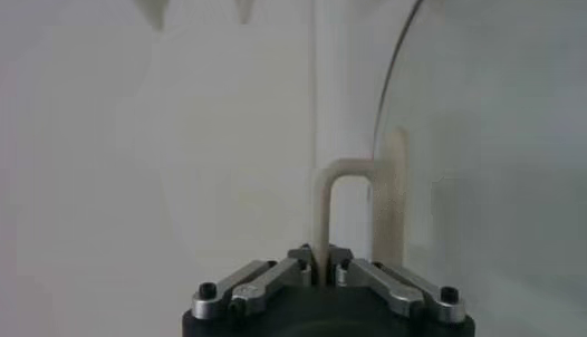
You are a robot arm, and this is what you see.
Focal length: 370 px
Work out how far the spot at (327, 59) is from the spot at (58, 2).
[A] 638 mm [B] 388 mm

[B]

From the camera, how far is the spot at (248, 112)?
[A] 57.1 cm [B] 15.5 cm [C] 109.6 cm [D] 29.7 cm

[A]

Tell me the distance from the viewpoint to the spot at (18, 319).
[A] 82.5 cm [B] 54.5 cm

[B]

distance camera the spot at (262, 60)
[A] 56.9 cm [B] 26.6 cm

[A]

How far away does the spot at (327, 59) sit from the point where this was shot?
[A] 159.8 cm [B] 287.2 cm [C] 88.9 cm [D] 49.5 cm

[D]

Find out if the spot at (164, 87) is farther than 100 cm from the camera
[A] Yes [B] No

[B]

